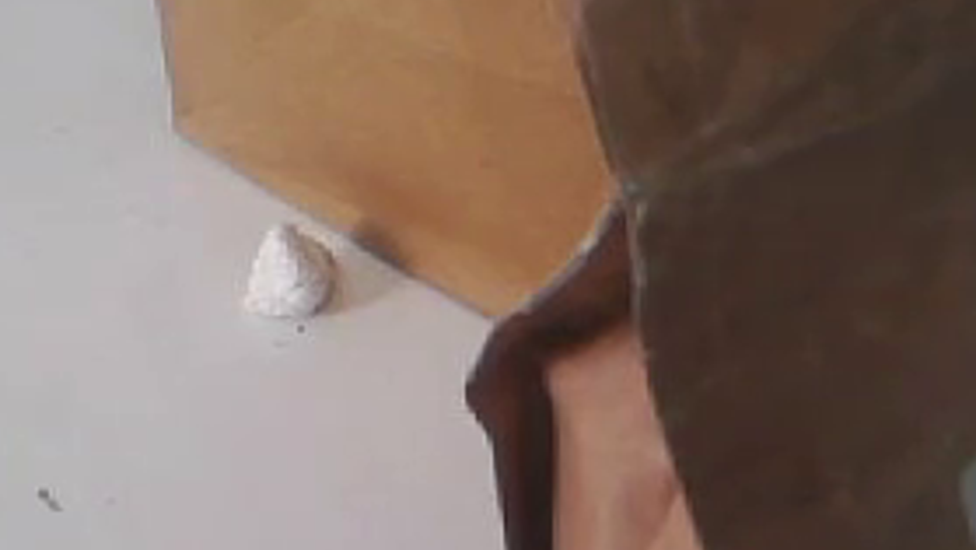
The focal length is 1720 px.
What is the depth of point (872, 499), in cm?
15.8
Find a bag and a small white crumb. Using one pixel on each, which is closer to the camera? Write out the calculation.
Bag: pixel (939, 422), depth ≈ 16.1 cm
Small white crumb: pixel (295, 275), depth ≈ 35.0 cm
Depths: 16.1 < 35.0
Closer to the camera: bag
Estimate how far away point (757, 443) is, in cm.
15.2
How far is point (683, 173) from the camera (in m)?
0.138
